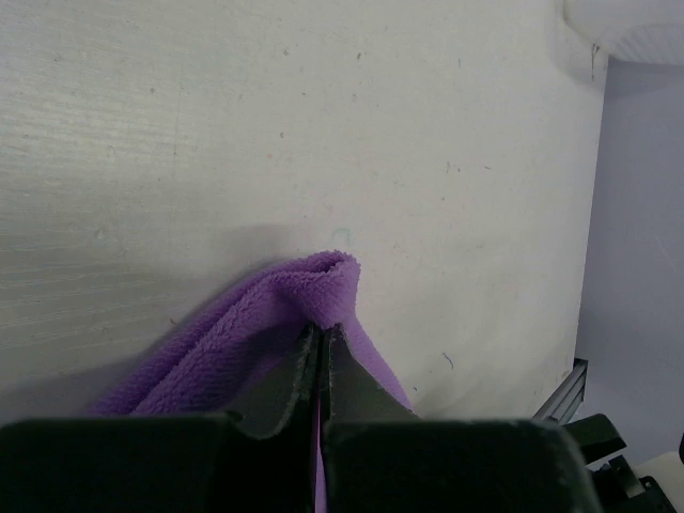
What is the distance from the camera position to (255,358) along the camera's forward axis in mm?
142

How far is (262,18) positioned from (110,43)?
56 mm

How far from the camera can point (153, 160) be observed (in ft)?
0.408

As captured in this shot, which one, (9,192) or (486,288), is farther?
(486,288)

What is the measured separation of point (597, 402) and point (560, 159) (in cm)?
45.7

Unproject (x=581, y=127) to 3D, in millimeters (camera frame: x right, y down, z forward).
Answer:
(289, -164, 512)

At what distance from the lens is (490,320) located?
35.1cm

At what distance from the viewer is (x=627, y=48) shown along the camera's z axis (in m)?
0.528

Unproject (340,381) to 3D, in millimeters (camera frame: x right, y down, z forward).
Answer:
(-2, 27, 92)

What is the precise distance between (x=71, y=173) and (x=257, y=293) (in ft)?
0.208

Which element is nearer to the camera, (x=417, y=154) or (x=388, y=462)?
(x=388, y=462)

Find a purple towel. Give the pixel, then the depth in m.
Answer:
(241,347), 0.137 m

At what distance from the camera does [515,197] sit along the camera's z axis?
1.188 ft

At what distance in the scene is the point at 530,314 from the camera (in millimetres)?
438

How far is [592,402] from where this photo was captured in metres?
0.695

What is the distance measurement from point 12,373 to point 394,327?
6.88 inches

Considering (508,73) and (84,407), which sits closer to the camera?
(84,407)

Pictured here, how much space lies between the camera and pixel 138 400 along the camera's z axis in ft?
0.397
